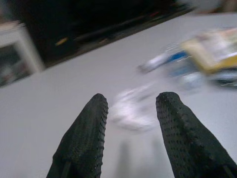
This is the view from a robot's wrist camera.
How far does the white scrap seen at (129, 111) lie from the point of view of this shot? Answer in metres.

0.300 m

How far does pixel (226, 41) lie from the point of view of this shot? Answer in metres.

0.376 m

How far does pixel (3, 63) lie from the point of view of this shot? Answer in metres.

0.913 m

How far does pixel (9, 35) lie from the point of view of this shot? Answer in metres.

0.891 m

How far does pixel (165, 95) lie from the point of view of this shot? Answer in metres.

0.090 m

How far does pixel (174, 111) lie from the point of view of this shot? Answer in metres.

0.074 m

